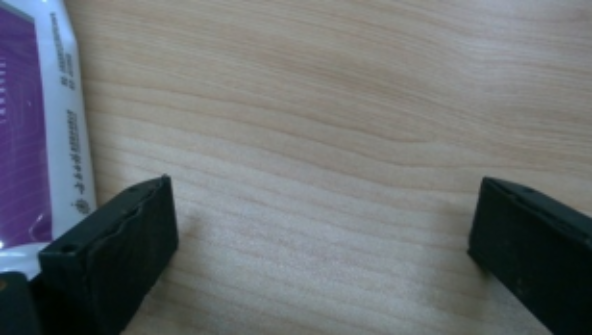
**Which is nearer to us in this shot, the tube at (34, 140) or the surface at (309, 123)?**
That's the tube at (34, 140).

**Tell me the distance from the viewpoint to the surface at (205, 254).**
10.3 cm or so.

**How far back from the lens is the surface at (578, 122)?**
Its depth is about 12.5 cm.

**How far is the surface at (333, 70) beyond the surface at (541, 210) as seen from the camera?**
The gap is 6.6 cm.

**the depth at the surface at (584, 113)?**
Close to 12.6 cm.

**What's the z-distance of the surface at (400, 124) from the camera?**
The camera is 12.3 cm from the surface at (400, 124).

